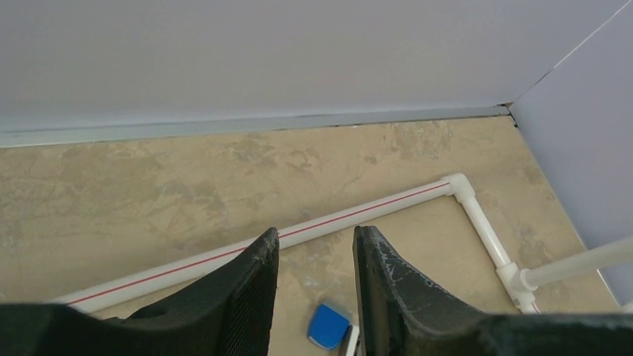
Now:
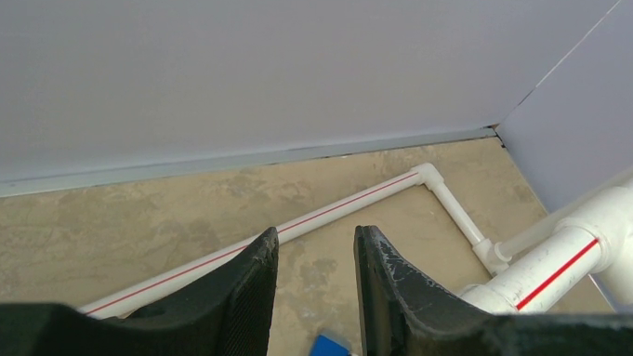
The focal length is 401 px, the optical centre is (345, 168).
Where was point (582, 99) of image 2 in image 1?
[603, 82]
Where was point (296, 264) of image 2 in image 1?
[300, 234]
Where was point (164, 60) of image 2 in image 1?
[174, 13]
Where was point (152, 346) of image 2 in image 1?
on the gripper
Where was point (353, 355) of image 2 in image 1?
[354, 326]
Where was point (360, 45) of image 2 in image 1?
[380, 9]
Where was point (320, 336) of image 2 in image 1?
[321, 305]
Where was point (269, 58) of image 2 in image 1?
[284, 17]
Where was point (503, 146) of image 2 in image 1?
[516, 126]
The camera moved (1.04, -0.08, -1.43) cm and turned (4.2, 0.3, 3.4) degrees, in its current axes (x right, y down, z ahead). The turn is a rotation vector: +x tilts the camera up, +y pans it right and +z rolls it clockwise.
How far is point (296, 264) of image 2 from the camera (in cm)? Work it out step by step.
Match in image 1: (300, 234)
Lens distortion: small
With the camera's turn undone = (300, 234) rotated by (-4.2, -0.3, -3.4) degrees = (302, 267)
Disparity in x = 302 - 296 = 6 px, too small to triangulate
Depth: about 56.2 cm
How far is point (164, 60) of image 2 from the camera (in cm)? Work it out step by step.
Match in image 1: (174, 13)
Lens distortion: small
With the camera's turn undone = (174, 13) rotated by (-4.2, -0.3, -3.4) degrees = (168, 56)
Disparity in x = 168 - 164 = 4 px, too small to triangulate
Depth: about 44.2 cm
